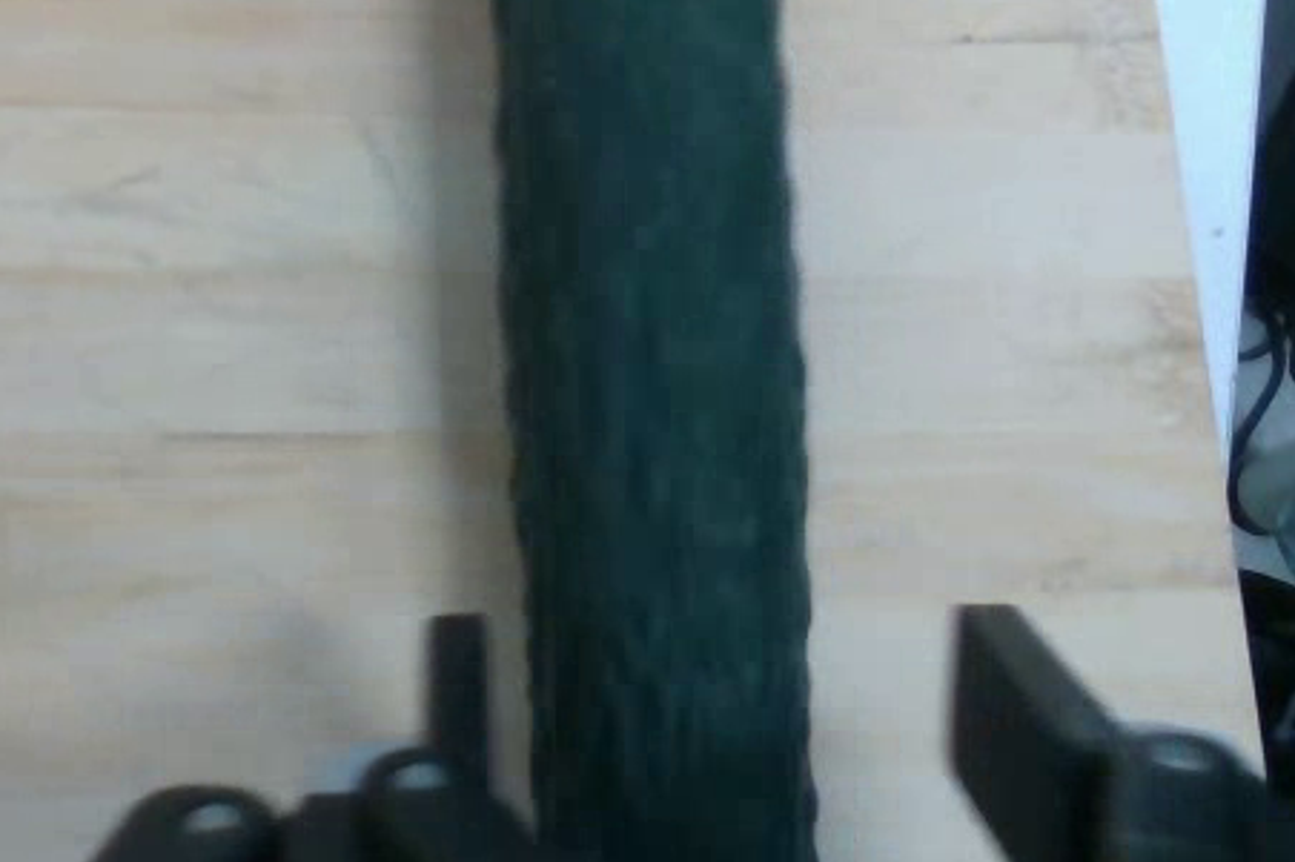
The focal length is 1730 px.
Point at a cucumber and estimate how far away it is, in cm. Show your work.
Position in the image: (648, 279)
Edges: (508, 395), (803, 378)
Apparent span = sqrt((803 - 508)^2 + (395 - 378)^2) = 295 px
Physical span ≈ 3.8 cm
Depth = focal length * physical span / apparent span = 1730 * 3.8 / 295 = 22.3 cm
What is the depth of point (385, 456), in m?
0.244
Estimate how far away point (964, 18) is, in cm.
27.4
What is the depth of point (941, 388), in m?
0.258
